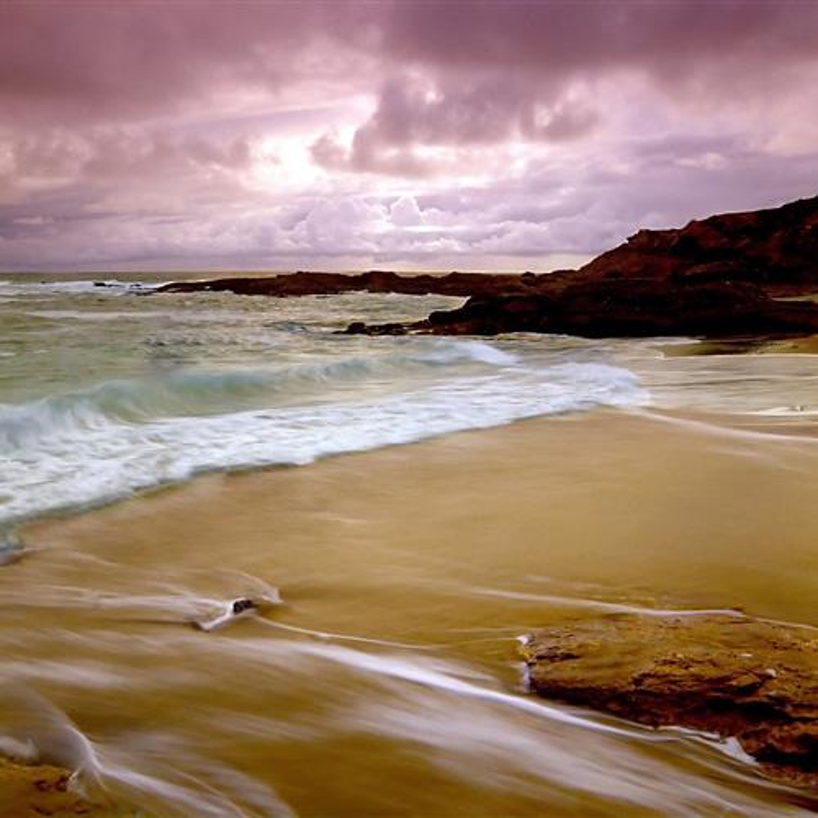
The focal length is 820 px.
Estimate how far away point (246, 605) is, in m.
3.412
